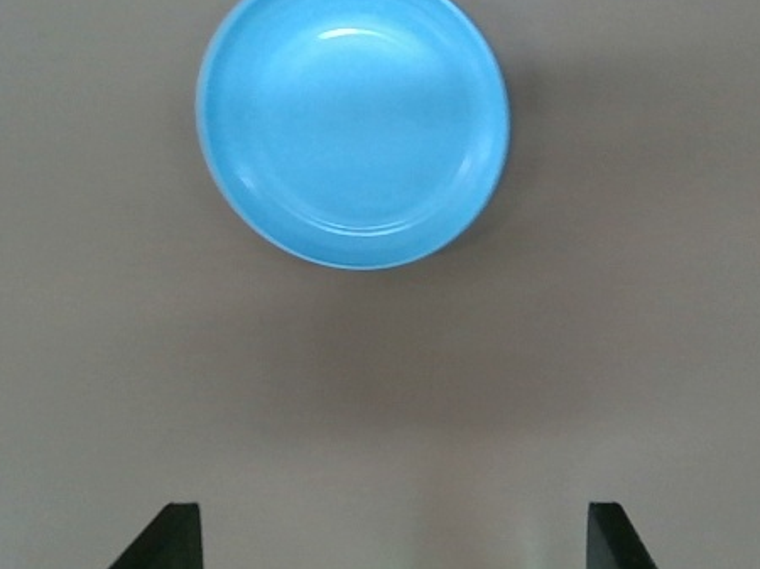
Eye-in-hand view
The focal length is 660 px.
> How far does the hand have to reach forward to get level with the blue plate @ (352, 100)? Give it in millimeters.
284 mm.
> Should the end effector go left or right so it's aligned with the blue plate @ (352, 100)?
Left.
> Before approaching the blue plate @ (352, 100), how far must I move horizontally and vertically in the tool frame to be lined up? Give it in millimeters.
Left 47 mm and up 150 mm.
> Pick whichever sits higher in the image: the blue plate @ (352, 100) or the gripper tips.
The blue plate @ (352, 100).
